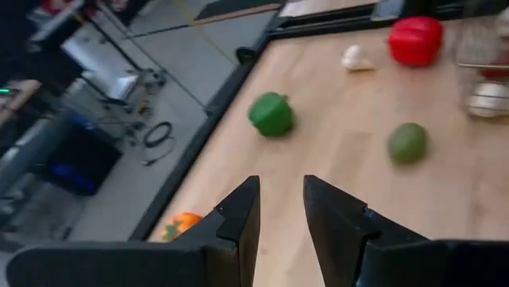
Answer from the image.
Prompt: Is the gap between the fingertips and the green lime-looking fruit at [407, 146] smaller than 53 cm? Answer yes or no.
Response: yes

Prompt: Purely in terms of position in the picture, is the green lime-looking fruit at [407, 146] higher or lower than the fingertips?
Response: higher

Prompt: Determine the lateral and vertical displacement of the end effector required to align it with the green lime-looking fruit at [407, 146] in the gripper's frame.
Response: 20.1 cm right; 6.8 cm down

